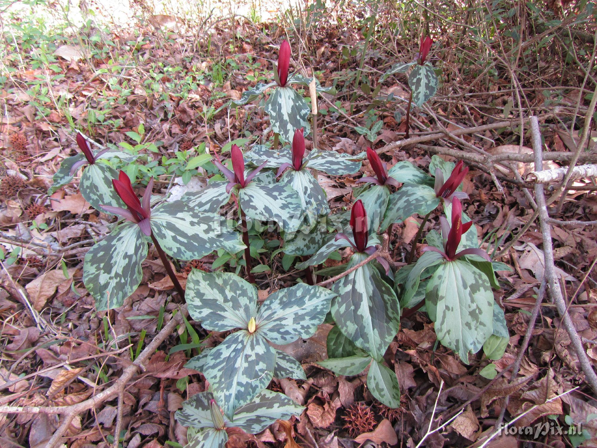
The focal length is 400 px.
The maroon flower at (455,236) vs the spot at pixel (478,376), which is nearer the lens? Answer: maroon flower at (455,236)
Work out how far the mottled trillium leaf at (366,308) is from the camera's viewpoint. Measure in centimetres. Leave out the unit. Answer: 43.0
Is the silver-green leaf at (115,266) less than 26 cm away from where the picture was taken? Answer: No.
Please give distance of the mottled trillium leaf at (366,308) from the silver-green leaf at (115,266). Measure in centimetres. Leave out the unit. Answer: 27.8
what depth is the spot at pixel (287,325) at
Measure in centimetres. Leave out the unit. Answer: 44.0
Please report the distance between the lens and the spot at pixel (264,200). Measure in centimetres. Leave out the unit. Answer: 47.1
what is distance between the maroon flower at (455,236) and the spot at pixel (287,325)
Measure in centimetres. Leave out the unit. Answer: 20.0
